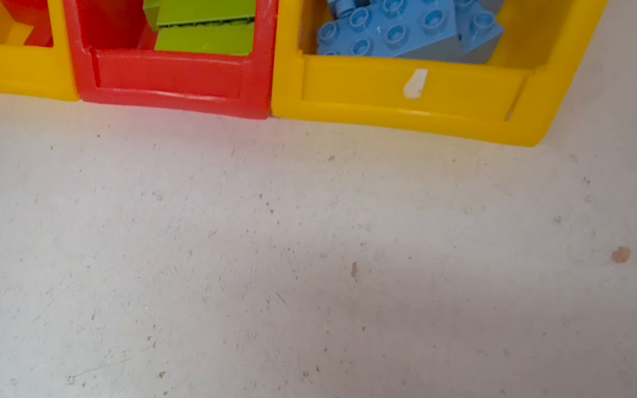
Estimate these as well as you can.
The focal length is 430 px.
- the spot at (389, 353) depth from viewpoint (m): 0.217
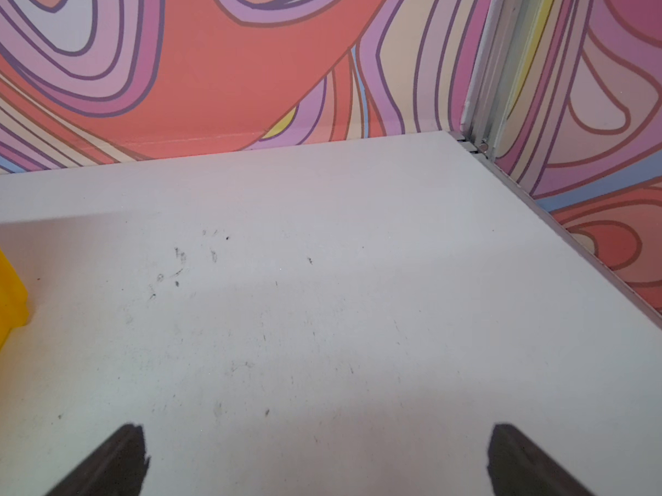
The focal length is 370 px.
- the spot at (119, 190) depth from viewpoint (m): 0.343
